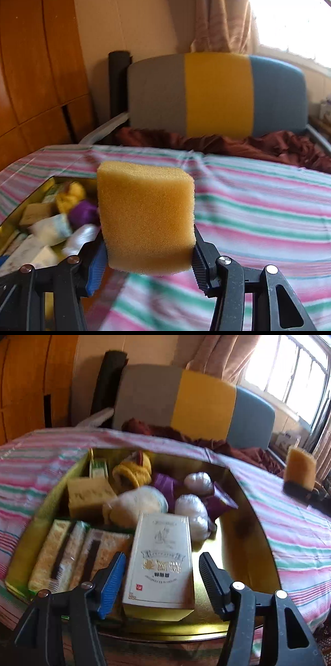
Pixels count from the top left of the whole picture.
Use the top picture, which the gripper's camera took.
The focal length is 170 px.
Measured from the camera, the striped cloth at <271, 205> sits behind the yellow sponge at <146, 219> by 18.8cm.
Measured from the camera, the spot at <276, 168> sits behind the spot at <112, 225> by 28.7cm.
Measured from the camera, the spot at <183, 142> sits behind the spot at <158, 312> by 39.1cm.
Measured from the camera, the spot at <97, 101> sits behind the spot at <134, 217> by 124.1cm.
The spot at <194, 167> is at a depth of 38.3cm.
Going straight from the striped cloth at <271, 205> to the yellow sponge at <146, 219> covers 29.0cm.
